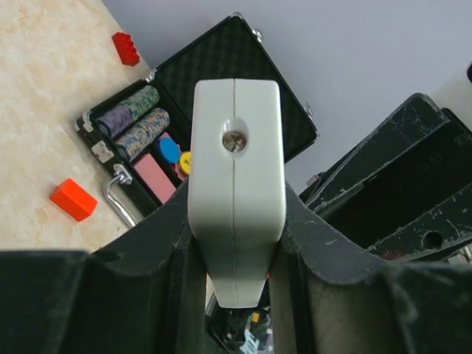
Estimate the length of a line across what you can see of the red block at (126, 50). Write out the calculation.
Real size ≈ 7.1 cm
Opposite edges: (118, 32), (133, 65)
Size in pixels = √((133 - 118)² + (65 - 32)²) = 36 px
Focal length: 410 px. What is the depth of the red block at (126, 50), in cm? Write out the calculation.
Distance = focal length · real size / size in pixels = 410 · 7.1 / 36 = 80.9 cm
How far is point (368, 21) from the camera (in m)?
0.786
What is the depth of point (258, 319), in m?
0.726
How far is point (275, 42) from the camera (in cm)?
84.5
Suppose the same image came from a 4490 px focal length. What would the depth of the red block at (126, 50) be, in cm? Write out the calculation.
Distance = focal length · real size / size in pixels = 4490 · 7.1 / 36 = 885.5 cm
